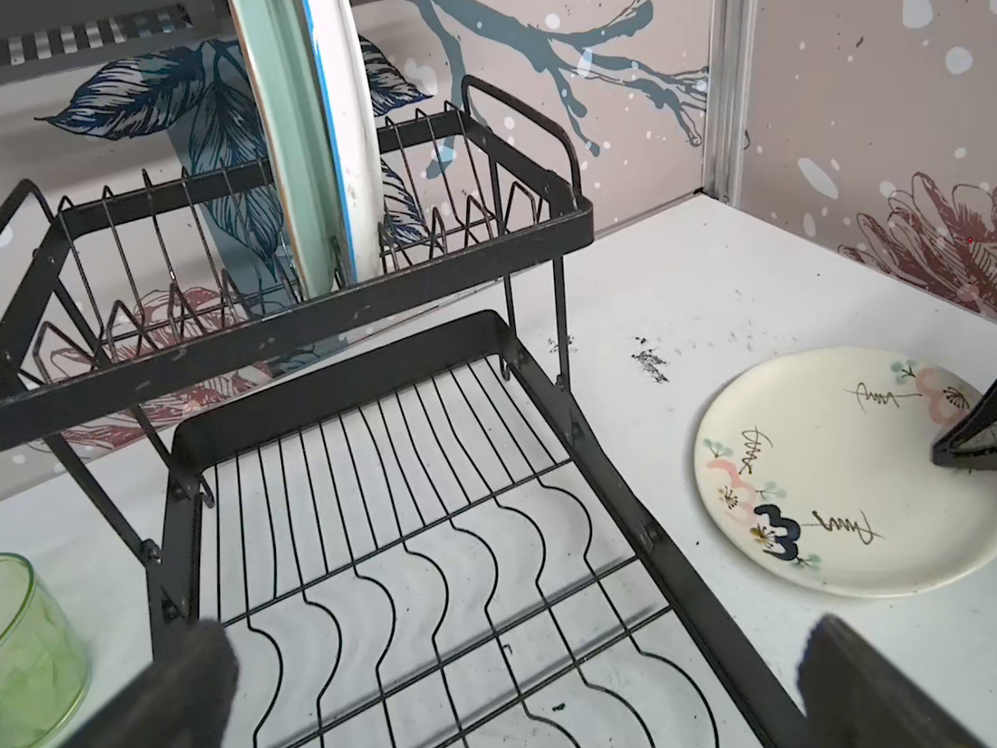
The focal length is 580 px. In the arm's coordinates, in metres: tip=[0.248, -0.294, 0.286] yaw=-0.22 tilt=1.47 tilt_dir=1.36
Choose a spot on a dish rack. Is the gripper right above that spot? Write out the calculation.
Dish rack: at (500, 673)
Spot straight below the gripper: below the image
Offset right in the image ≈ -0.031 m
Offset up in the image ≈ 0.130 m
Image right, in the arm's axes = (cos(yaw), sin(yaw)) = (cos(-0.22), sin(-0.22)) = (0.976, -0.218)
Image up, in the arm's axes = (-sin(yaw), cos(yaw)) = (0.218, 0.976)
Move = offset right * image right + offset up * image up = -0.031 * (0.976, -0.218) + 0.130 * (0.218, 0.976) = (-0.002, 0.134) m
Target = tip + move = (0.248, -0.294) + (-0.002, 0.134) = (0.246, -0.160) m
Distance to move = sqrt((-0.002)^2 + 0.134^2) = 0.134 m
Lined up (within 0.02 m)? 0.134 >= 0.02, so no
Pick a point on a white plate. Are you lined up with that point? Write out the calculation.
White plate: at (823, 488)
Spot straight below the gripper: below the image
Offset right in the image ≈ 0.205 m
Offset up in the image ≈ 0.237 m
Image right, in the arm's axes = (cos(yaw), sin(yaw)) = (cos(-0.22), sin(-0.22)) = (0.976, -0.218)
Image up, in the arm's axes = (-sin(yaw), cos(yaw)) = (0.218, 0.976)
Move = offset right * image right + offset up * image up = 0.205 * (0.976, -0.218) + 0.237 * (0.218, 0.976) = (0.252, 0.187) m
Target = tip + move = (0.248, -0.294) + (0.252, 0.187) = (0.500, -0.107) m
Distance to move = sqrt(0.252^2 + 0.187^2) = 0.314 m
Lined up (within 0.02 m)? 0.314 >= 0.02, so no
